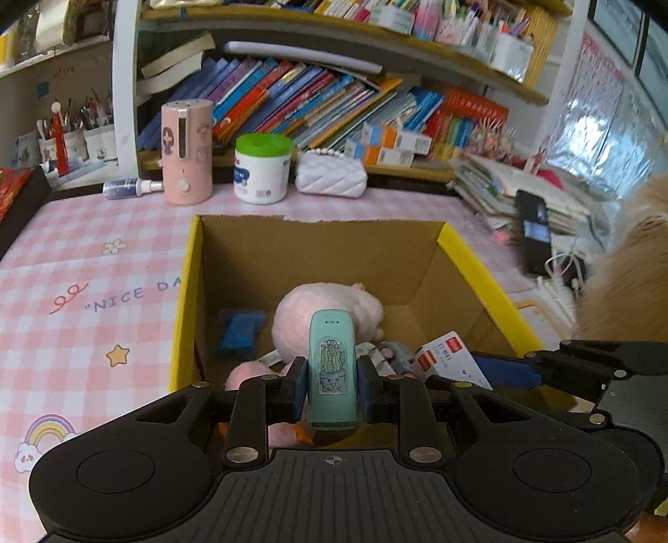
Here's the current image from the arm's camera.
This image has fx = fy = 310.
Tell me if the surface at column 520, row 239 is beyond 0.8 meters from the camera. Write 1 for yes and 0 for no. 0
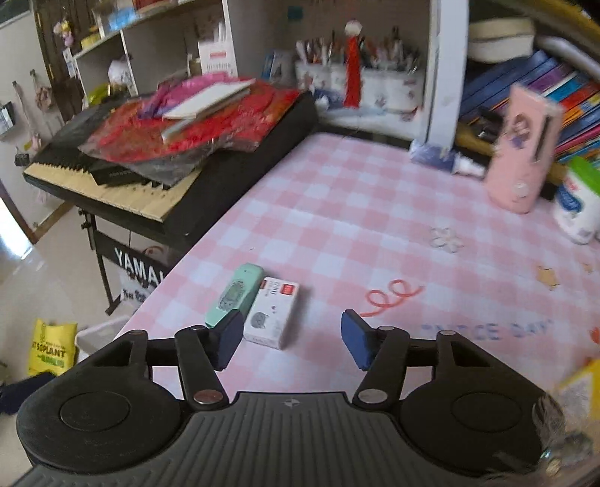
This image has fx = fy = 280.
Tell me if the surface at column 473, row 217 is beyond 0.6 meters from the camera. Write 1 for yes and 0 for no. 0
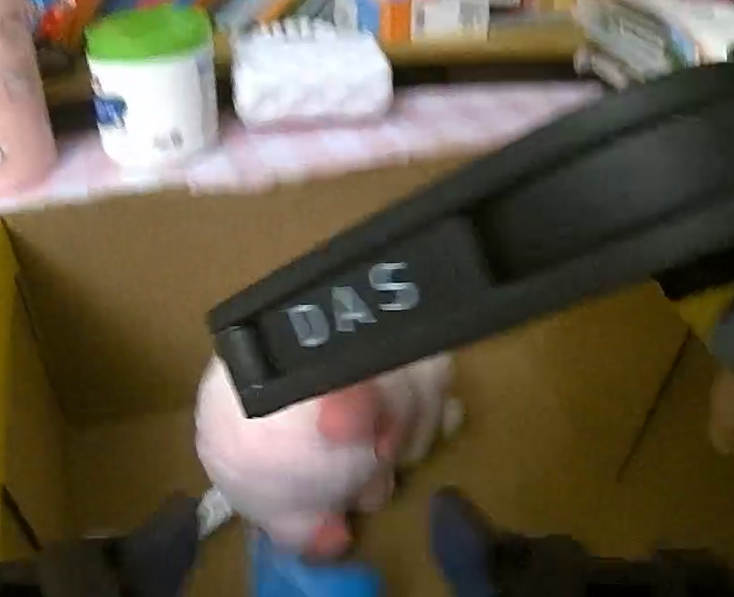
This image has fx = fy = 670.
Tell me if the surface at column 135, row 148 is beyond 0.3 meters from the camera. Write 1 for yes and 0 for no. 1
